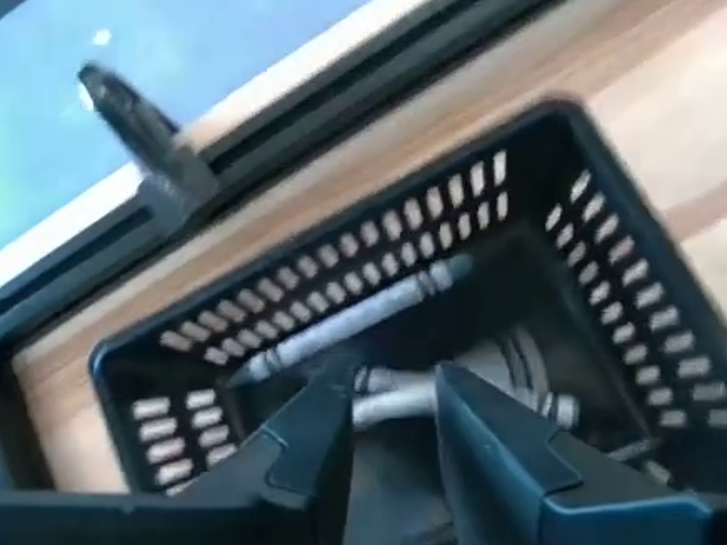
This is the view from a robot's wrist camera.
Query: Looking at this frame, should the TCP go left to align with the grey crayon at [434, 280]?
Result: Nope.
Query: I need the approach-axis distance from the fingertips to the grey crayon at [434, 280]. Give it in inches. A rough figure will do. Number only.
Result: 3
